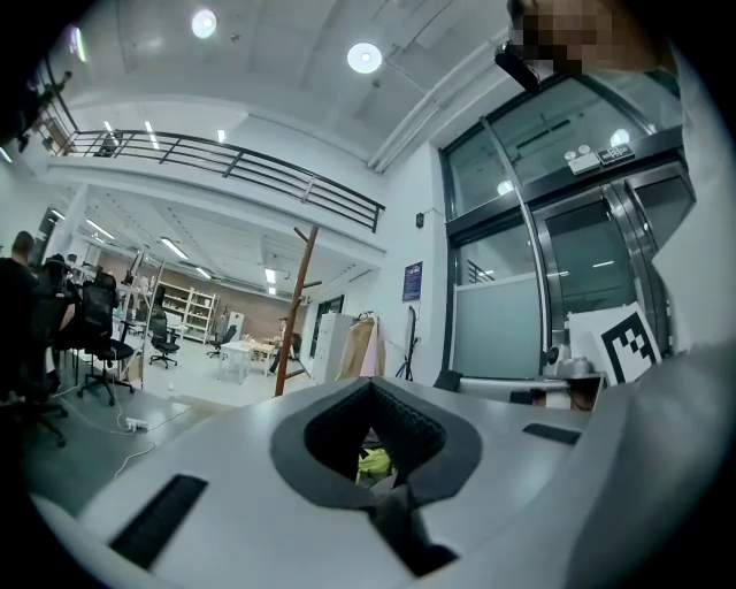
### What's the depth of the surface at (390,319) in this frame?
I'd say 1.54 meters.

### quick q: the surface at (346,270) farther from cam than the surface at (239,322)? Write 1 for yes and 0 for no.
0

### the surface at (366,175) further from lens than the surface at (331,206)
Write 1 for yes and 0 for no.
1

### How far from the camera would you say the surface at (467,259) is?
Looks like 1.89 meters.

